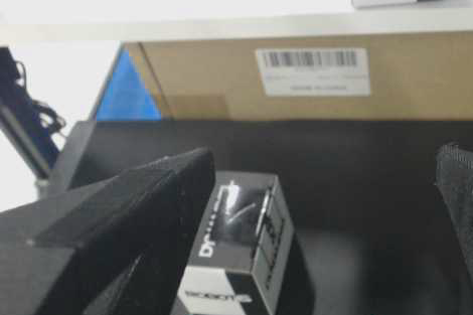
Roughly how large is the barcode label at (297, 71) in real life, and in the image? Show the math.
Real size ≈ 7.0 cm
Opposite edges: (259, 71), (368, 71)
Size in the image = 368 - 259 = 109 px
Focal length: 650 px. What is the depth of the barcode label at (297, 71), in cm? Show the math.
Depth = focal length · real size / size in the image = 650 · 7.0 / 109 = 41.7 cm
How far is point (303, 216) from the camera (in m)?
0.391
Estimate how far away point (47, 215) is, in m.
0.099
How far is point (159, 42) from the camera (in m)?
0.407
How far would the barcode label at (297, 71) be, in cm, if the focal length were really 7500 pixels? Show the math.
Depth = focal length · real size / size in the image = 7500 · 7.0 / 109 = 481.7 cm
